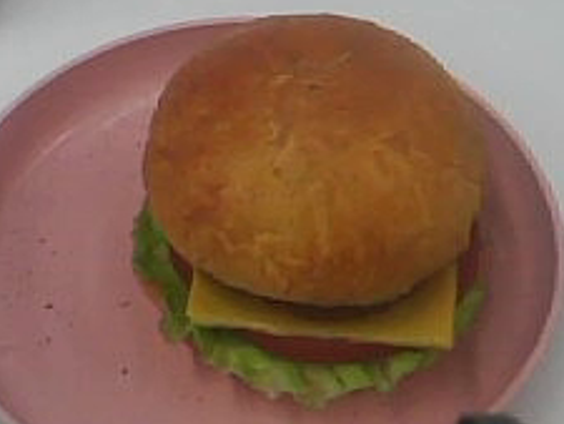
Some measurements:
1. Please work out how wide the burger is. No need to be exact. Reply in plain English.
Around 96 mm, I'd say.
